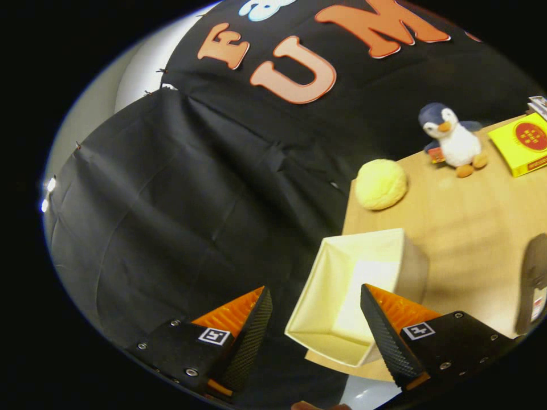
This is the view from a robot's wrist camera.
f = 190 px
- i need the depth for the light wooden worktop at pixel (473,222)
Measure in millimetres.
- 230 millimetres
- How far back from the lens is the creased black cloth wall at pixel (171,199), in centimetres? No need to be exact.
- 68 centimetres
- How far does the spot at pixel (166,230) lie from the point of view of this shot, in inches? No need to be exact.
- 25 inches
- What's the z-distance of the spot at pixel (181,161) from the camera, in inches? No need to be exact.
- 29 inches
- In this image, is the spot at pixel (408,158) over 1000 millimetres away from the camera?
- no
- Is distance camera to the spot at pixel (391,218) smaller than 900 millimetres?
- yes
